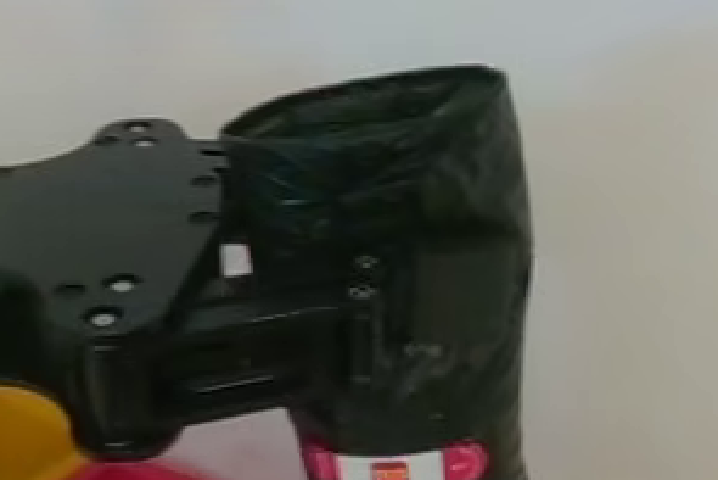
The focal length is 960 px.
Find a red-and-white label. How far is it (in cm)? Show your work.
Position in the image: (446, 471)
Edges: (310, 473), (485, 467)
Size in pixels = √((485 - 310)² + (473 - 467)²) = 175 px
Real size ≈ 3.3 cm
Depth = focal length × real size / size in pixels = 960 × 3.3 / 175 = 18.1 cm
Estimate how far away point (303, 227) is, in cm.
15.7
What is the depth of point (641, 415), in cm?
33.0
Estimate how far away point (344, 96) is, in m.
0.18
